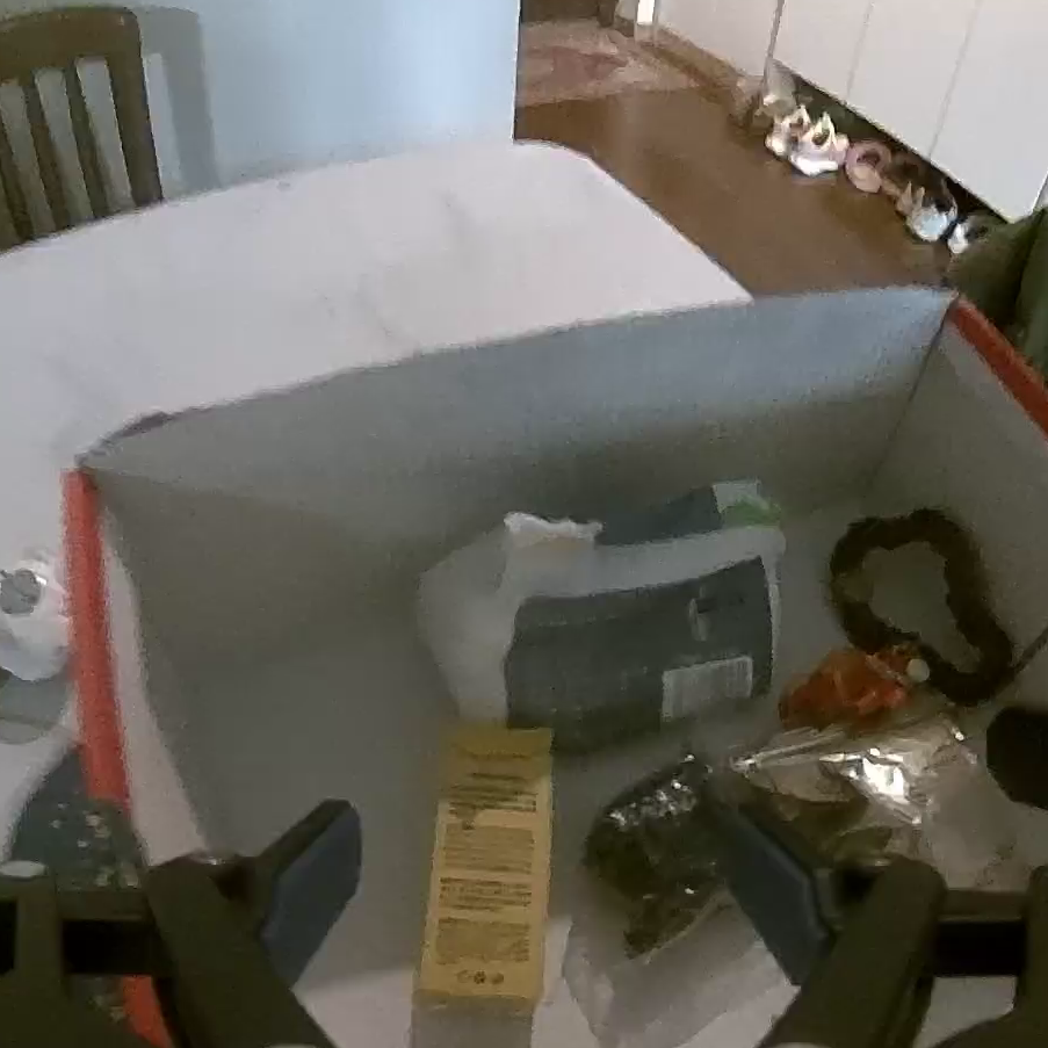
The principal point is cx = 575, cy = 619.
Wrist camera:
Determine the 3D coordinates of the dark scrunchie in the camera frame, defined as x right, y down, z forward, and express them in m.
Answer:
(0.133, -0.008, 0.298)
